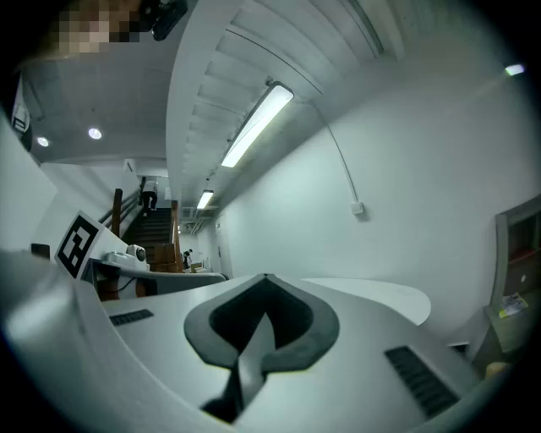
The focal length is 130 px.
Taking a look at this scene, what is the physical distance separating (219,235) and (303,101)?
3.857 m

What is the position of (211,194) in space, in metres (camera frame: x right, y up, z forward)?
(-1.184, 0.391, 2.522)

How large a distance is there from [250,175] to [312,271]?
1.857 meters

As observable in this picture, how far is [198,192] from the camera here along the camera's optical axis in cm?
304.1

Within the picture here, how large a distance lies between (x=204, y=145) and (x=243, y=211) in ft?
4.461

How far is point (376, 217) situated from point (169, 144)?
7.451 ft

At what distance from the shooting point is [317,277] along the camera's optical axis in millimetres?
1206

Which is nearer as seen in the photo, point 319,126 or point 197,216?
point 319,126

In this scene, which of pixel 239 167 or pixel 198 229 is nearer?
pixel 239 167

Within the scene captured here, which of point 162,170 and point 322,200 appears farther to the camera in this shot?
point 162,170

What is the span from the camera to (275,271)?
1733 millimetres

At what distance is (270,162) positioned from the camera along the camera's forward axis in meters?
1.804

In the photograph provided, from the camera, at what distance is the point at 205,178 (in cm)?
250.2

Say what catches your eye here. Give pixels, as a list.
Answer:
- dark slotted panel [421, 383]

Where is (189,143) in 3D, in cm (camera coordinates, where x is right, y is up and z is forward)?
(-113.5, 101.4, 153.7)

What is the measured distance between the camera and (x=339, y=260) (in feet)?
3.395

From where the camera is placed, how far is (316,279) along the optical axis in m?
1.119

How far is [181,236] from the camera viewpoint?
16.791 ft
